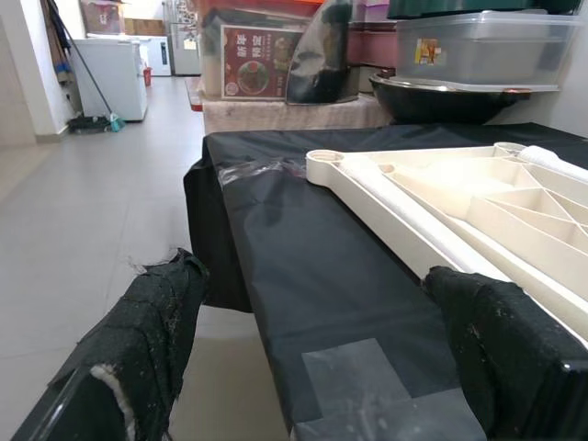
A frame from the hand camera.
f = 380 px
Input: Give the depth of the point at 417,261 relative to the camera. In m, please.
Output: 0.328 meters.
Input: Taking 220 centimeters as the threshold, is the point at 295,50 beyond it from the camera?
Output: No.
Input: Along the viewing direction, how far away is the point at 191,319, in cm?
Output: 9.0 centimeters.
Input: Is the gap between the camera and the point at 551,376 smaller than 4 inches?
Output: Yes.
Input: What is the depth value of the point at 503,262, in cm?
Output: 28.9 centimeters.
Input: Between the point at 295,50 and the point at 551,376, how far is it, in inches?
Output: 43.4 inches.
